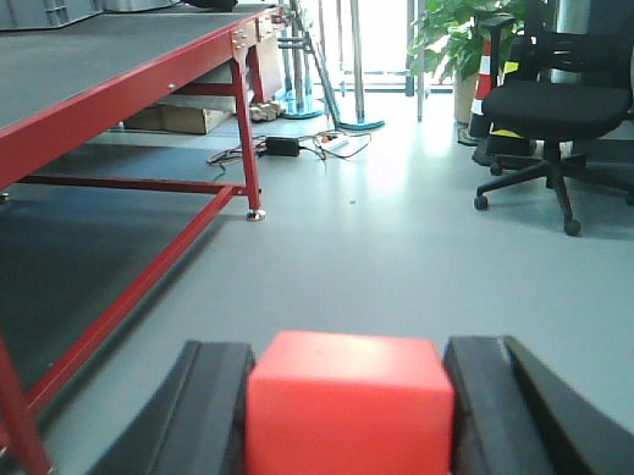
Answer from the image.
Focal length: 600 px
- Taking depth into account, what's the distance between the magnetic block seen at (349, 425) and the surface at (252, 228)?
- 7.5 feet
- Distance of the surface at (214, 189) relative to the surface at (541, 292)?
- 4.2 feet
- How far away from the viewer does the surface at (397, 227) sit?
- 7.5 feet
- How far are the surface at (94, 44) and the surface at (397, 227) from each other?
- 4.0 feet
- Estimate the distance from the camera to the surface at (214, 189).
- 7.9 feet
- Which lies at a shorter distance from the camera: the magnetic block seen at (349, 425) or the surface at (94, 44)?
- The magnetic block seen at (349, 425)
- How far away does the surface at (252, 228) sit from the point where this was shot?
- 7.7 feet
